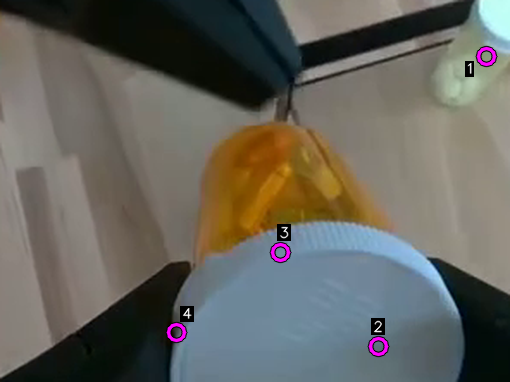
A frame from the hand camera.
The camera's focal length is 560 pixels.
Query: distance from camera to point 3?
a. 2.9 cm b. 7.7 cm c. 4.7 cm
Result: b. 7.7 cm
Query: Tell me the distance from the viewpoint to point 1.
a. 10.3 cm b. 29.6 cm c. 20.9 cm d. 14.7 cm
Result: c. 20.9 cm
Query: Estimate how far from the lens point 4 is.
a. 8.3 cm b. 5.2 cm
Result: a. 8.3 cm
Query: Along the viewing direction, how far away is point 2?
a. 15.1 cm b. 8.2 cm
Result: b. 8.2 cm
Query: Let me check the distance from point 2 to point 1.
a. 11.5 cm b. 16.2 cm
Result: b. 16.2 cm
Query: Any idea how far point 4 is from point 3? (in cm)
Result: 2.1 cm
